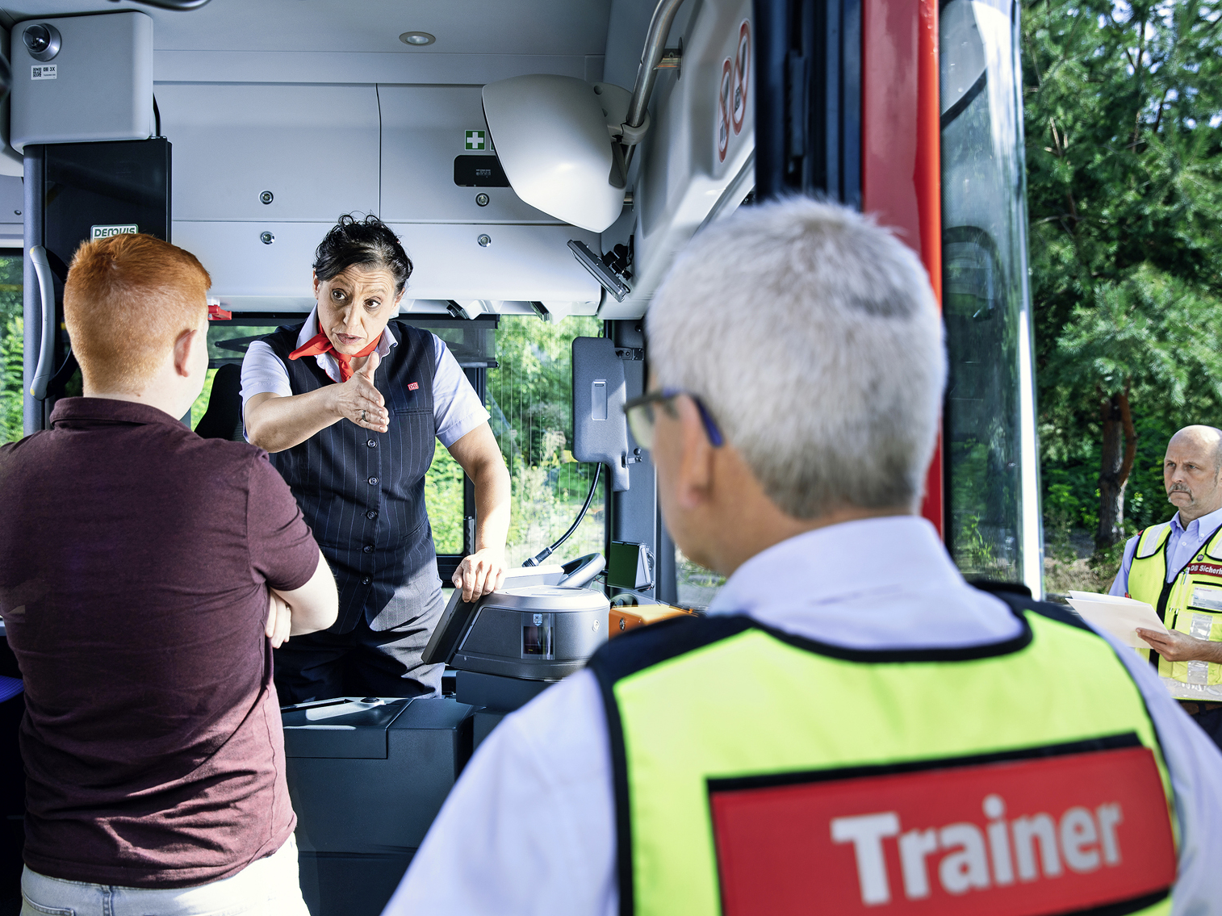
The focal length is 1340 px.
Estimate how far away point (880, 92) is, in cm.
166.4
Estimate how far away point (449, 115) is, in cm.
367.3
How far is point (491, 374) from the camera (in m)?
4.21
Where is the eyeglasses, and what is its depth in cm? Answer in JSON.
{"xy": [647, 416], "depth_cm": 130.8}
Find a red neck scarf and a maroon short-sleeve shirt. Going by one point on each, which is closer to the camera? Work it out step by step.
Red neck scarf: at (326, 348), depth ≈ 295.4 cm
Maroon short-sleeve shirt: at (143, 642), depth ≈ 180.9 cm
Compare the depths: 180.9 < 295.4
Answer: maroon short-sleeve shirt
